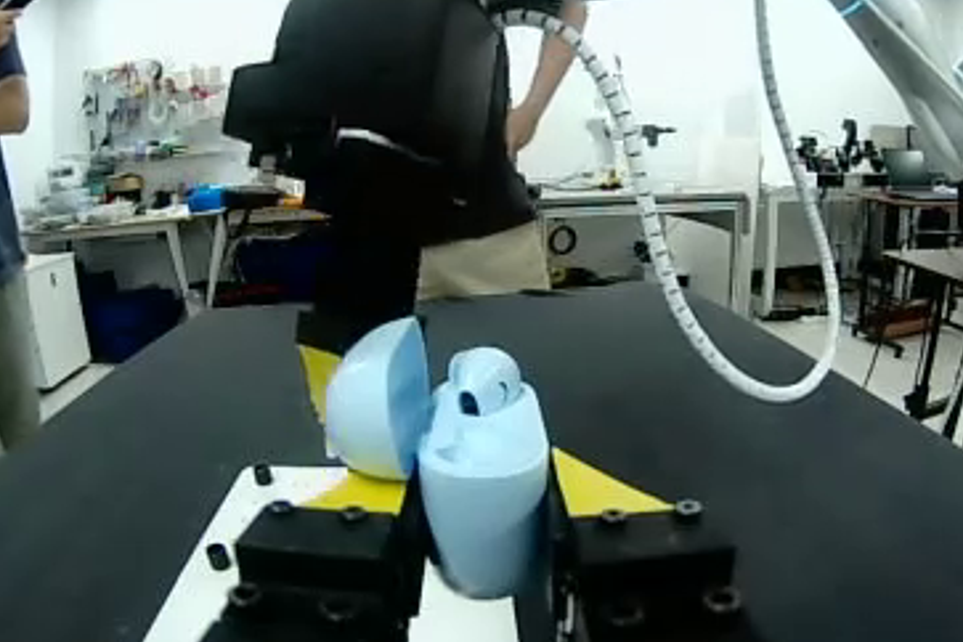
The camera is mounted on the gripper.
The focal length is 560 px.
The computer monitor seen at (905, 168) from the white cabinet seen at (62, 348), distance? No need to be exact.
roughly 434 centimetres
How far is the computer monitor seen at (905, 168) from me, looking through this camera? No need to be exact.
roughly 231 centimetres
